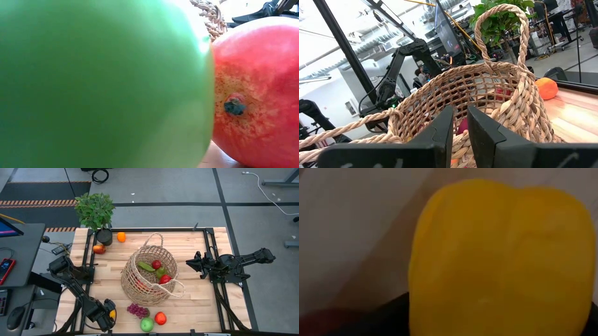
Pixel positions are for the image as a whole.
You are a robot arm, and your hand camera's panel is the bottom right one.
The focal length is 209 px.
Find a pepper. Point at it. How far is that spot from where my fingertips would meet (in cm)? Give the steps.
Where the fingertips would meet: pixel (483, 301), depth ≈ 11.0 cm
Pepper: pixel (501, 270), depth ≈ 6.9 cm
Forward = object depth - fingertip depth = 6.9 - 11.0 = -4.1 cm
Right of the fingertips ≈ 0.2 cm
Down from the fingertips ≈ -1.7 cm
Straight-line distance = √(forward² + right² + down²) = √((-4.1)² + 0.2² + (-1.7)²) = 4.4 cm
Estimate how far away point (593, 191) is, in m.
0.120
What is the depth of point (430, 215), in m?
0.074
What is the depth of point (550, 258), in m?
0.068
